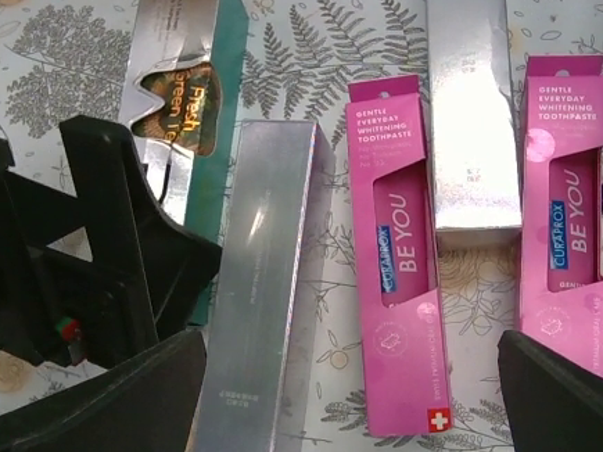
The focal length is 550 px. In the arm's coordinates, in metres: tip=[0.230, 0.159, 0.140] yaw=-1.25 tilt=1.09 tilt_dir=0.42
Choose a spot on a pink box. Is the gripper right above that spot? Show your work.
Pink box: pixel (401, 307)
Going straight down, the gripper lands at: (388, 362)
Offset right in the image ~ 0.006 m
Offset up in the image ~ 0.024 m
Image right, in the arm's axes = (cos(yaw), sin(yaw)) = (cos(-1.25), sin(-1.25)) = (0.315, -0.949)
Image up, in the arm's axes = (-sin(yaw), cos(yaw)) = (0.949, 0.315)
Move = offset right * image right + offset up * image up = 0.006 * (0.315, -0.949) + 0.024 * (0.949, 0.315) = (0.025, 0.002) m
Goal = tip + move = (0.230, 0.159) + (0.025, 0.002) = (0.255, 0.161) m
Length of the move = sqrt(0.025**2 + 0.002**2) = 0.025 m
Lined up (within 0.02 m)? 0.025 >= 0.02, so no
